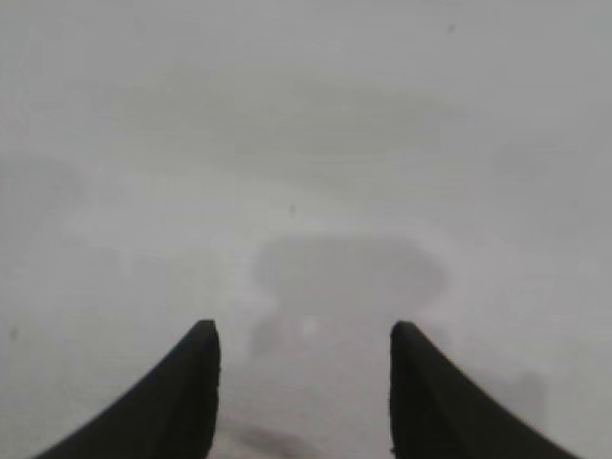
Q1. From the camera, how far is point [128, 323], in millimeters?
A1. about 246 mm

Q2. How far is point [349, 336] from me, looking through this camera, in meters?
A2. about 0.235 m

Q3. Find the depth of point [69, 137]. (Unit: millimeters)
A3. about 266 mm

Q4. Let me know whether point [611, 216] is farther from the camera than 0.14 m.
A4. yes

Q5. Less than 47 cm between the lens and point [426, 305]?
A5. yes

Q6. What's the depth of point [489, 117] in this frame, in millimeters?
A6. about 247 mm

